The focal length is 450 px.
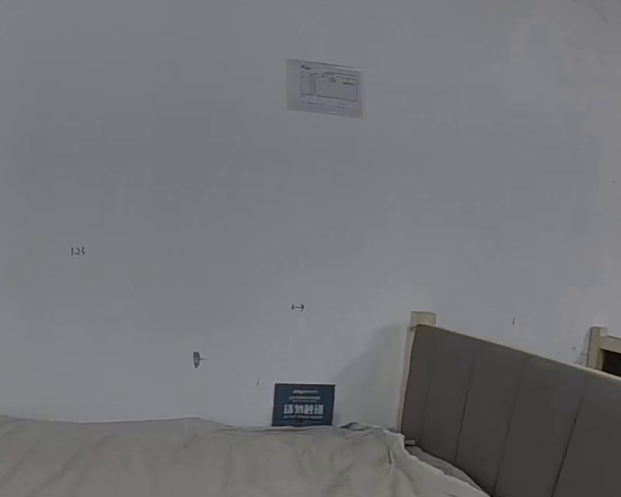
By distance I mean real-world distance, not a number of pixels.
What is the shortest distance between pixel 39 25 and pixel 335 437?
143.9cm

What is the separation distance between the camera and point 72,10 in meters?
1.10

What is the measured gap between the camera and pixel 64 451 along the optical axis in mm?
770

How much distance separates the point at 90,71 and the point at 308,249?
2.608 feet

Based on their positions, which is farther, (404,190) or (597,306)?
(597,306)

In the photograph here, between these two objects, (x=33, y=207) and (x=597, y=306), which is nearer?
(x=33, y=207)

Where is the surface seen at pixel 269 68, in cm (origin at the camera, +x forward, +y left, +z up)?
(123.3, 9.6, 51.9)

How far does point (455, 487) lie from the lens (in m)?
0.74

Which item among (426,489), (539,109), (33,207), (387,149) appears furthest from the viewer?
(539,109)

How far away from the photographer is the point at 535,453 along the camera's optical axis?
24.77 inches

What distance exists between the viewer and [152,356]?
3.622 feet

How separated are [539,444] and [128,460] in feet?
2.59

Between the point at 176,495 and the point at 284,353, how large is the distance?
0.57m

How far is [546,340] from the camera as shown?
4.675ft

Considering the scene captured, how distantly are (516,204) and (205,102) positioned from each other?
101.5 cm

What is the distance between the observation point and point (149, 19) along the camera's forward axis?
1155mm

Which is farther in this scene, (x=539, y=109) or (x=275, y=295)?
(x=539, y=109)

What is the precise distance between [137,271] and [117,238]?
0.10 metres

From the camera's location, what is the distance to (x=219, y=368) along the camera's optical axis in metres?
1.15

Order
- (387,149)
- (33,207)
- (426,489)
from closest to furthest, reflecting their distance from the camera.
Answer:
(426,489)
(33,207)
(387,149)

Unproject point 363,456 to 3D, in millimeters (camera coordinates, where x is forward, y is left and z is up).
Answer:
(925, -135, -455)

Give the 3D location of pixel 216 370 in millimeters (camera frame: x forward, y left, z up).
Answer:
(1146, 249, -327)

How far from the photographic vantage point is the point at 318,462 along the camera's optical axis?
2.902 ft
